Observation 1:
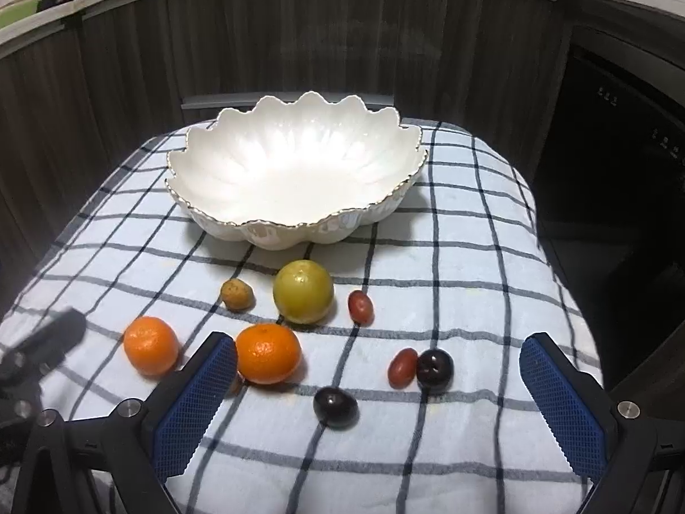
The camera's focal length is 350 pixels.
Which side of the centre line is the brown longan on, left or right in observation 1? left
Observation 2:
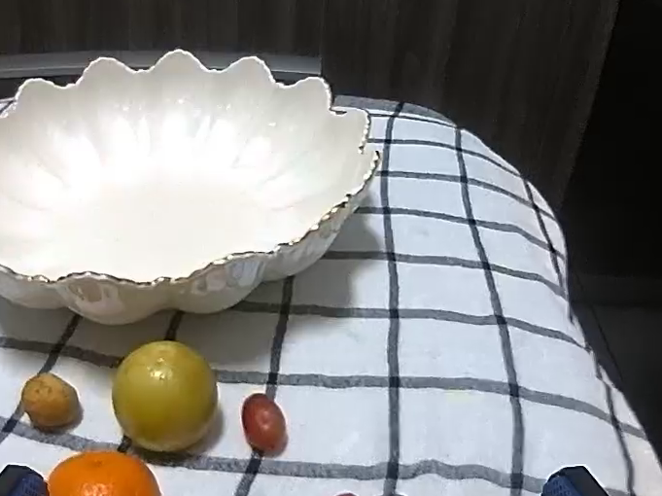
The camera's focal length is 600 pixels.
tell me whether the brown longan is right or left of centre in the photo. left
